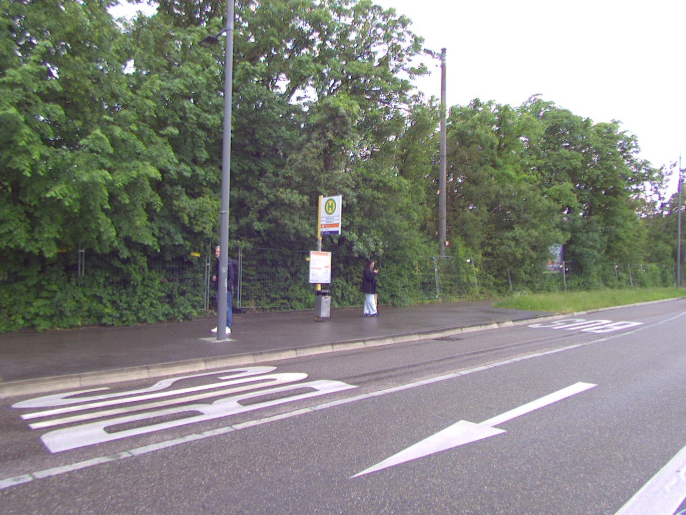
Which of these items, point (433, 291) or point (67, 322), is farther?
point (433, 291)

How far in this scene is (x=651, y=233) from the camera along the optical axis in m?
47.0

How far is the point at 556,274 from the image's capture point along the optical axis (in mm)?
31238

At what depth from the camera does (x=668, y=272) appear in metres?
48.8

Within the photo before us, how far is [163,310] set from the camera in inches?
497

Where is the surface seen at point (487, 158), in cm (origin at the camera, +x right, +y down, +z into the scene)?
(856, -569, 3091)

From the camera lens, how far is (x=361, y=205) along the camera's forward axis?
17681 millimetres

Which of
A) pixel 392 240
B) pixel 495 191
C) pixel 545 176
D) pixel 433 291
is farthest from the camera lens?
pixel 545 176

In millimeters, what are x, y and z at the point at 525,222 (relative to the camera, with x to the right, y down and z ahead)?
(9834, -1826, 28169)

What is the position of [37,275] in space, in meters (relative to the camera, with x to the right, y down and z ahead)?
(-6.92, 0.39, 10.62)

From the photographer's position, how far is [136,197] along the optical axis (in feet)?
36.4

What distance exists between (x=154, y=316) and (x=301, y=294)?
18.2 ft

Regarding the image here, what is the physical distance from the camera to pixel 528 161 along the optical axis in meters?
33.0

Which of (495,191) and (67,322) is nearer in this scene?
(67,322)

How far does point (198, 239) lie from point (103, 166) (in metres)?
3.51

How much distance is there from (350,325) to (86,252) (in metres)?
6.89

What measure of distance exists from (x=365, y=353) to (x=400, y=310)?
762cm

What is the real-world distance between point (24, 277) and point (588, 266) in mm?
33899

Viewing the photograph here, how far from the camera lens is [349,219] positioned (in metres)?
17.4

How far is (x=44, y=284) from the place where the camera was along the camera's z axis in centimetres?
1075

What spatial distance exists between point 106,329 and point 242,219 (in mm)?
5106

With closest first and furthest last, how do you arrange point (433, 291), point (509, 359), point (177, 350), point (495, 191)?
point (177, 350)
point (509, 359)
point (433, 291)
point (495, 191)

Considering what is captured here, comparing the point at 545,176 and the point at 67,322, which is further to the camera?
the point at 545,176
